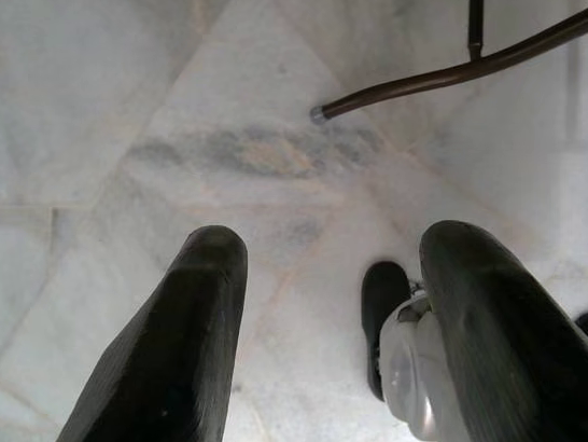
The camera's distance to point 11,102 is greater than its distance to point 525,276 by six hundred twenty-nine millimetres.
The range from the camera to the pale tiled floor @ 122,96 is six hundred eighty-eight millimetres.
The vector from the pale tiled floor @ 122,96 to point 165,207 has a length of one hundred eighty-eight millimetres.
Along the camera's viewing axis, point 95,177 is six hundred eighty-three millimetres out.
As far as I can tell, point 119,153 is six hundred eighty-three millimetres from the camera.
As far as I can tell, point 63,221 is six hundred eighty-two millimetres from the camera.
Seen from the camera, point 165,207 lies at a depth of six hundred sixty-eight millimetres.
